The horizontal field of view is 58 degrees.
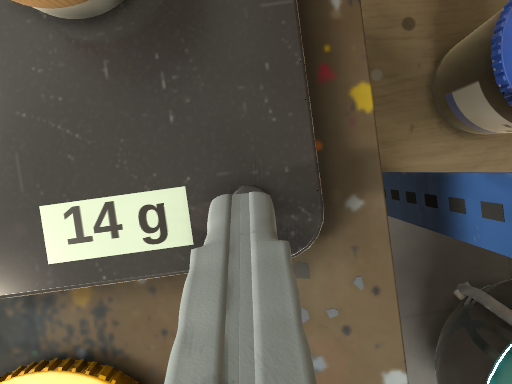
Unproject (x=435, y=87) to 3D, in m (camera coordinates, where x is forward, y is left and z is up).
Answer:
(0.443, -0.171, 0.100)

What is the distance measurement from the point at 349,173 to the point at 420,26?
316 millimetres

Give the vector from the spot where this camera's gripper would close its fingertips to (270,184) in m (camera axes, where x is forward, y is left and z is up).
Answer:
(0.021, -0.011, 0.011)

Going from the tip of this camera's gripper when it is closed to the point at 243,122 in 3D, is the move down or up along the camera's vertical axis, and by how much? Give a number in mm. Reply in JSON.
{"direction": "up", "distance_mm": 36}

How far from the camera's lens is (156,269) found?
191mm

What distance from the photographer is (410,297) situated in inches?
39.22

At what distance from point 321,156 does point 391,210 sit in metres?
0.199

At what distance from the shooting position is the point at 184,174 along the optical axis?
0.620 ft

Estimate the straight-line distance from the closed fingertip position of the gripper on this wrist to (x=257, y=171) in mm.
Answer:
27

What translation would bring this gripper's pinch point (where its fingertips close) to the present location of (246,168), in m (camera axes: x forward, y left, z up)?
(0.021, -0.001, 0.018)

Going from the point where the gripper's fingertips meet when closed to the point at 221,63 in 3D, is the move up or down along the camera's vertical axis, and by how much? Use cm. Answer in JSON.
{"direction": "up", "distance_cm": 6.0}

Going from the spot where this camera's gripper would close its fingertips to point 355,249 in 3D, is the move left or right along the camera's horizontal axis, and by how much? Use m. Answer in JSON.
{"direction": "right", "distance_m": 0.049}

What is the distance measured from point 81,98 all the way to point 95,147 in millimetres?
20

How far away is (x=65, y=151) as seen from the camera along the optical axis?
18.9 cm

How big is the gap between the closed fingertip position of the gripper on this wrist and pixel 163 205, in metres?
0.039

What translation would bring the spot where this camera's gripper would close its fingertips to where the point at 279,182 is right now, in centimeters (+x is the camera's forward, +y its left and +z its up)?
(2.1, -1.4, 1.2)

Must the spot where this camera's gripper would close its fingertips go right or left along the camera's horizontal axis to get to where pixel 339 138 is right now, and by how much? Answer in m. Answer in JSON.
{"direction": "right", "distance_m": 0.042}

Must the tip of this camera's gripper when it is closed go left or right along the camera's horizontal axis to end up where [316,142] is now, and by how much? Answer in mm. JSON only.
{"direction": "right", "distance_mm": 32}

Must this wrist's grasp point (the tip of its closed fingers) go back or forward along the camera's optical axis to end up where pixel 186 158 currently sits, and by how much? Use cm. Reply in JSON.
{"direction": "forward", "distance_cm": 2.1}

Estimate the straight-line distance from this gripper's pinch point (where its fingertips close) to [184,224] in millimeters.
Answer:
33
